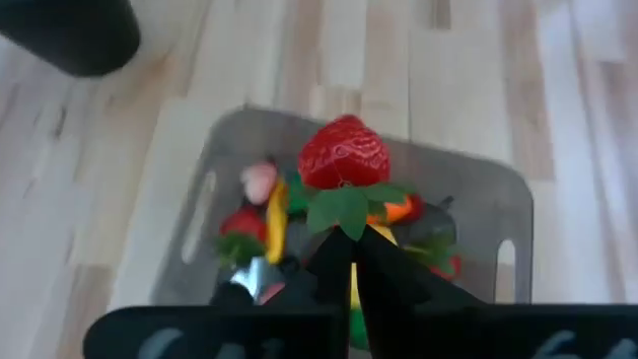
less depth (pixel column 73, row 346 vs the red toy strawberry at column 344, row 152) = The red toy strawberry at column 344, row 152.
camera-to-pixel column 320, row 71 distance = 0.315 metres.
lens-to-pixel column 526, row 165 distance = 0.292 metres.
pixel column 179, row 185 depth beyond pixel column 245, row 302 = 0.046 metres.
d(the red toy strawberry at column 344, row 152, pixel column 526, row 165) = 0.248 metres.
